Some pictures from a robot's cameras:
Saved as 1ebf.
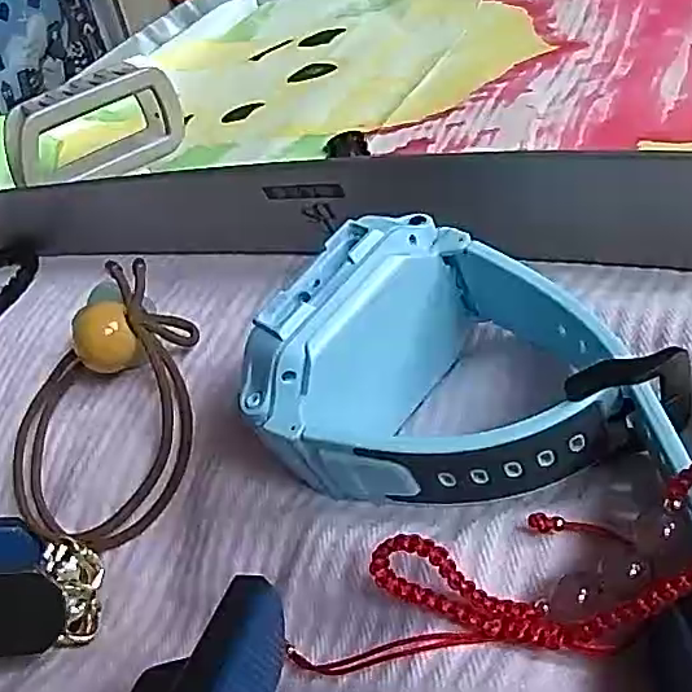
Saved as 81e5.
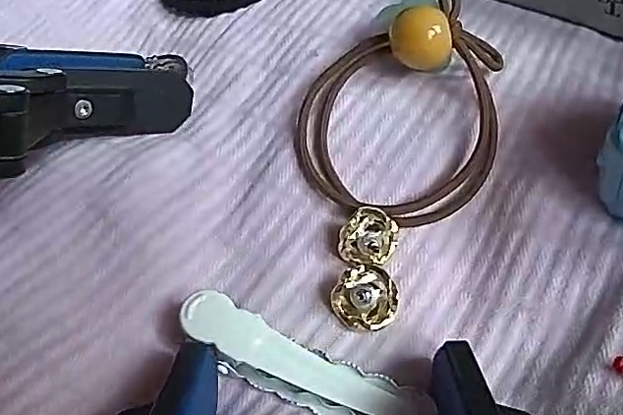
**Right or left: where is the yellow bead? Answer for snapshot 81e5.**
right

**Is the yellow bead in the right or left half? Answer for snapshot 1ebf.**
left

